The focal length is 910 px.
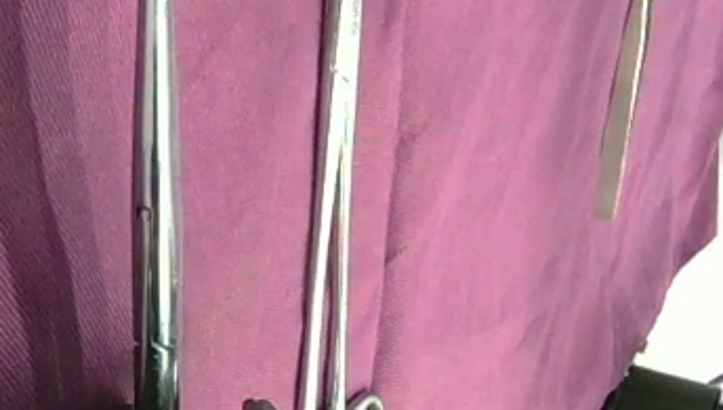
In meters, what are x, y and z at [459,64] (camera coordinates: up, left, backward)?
(0.034, -0.023, -0.240)

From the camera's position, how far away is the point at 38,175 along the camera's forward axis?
0.112 metres

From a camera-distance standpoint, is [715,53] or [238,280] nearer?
[238,280]

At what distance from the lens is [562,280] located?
41.5cm

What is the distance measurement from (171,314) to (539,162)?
8.67 inches

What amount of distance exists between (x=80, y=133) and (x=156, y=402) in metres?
0.042

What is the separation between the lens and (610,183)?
1.418ft

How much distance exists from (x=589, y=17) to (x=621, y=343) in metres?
0.258

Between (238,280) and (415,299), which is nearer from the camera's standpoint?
(238,280)

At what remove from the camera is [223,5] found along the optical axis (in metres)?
0.141

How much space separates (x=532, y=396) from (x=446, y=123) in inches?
8.50

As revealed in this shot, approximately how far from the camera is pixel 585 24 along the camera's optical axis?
13.54 inches

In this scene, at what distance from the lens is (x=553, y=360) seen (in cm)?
44.3

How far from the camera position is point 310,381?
19.8 centimetres

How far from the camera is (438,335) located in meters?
0.274

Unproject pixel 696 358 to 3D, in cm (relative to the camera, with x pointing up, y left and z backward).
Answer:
(-14.2, -30.0, -88.4)

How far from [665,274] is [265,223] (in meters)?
0.527

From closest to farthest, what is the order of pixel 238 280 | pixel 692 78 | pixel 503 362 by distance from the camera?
pixel 238 280 < pixel 503 362 < pixel 692 78

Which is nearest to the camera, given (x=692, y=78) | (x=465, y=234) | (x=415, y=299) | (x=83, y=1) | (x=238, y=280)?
(x=83, y=1)

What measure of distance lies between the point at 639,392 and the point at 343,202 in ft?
1.342

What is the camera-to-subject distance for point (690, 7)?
0.532 m

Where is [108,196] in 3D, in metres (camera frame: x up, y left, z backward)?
(0.001, 0.036, -0.125)
